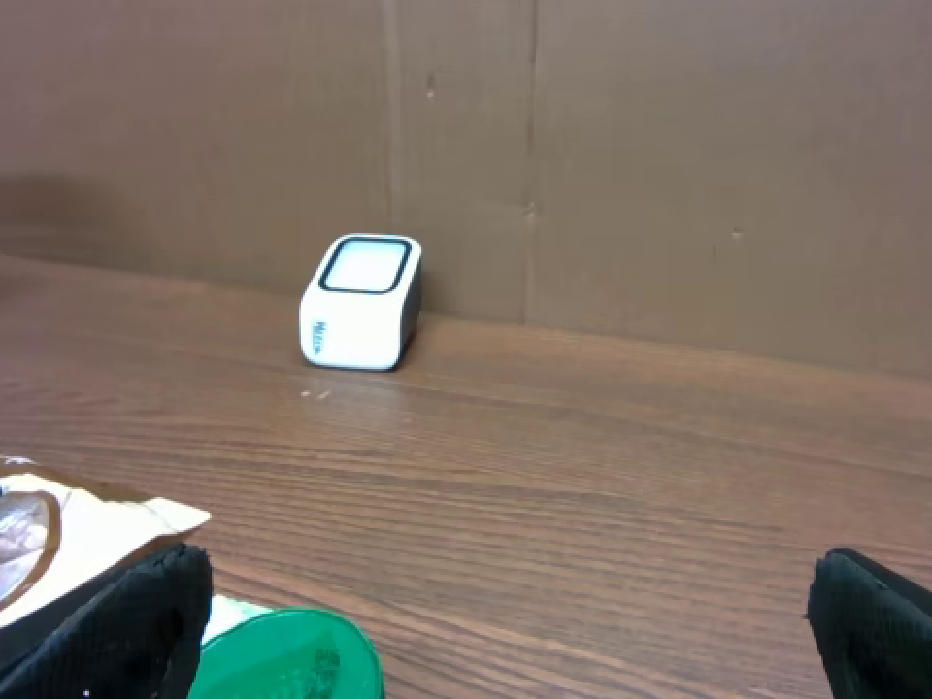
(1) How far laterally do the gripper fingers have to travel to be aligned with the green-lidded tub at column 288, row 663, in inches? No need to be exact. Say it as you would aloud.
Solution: Three inches to the left
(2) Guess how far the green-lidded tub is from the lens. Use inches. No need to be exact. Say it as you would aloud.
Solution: Eight inches
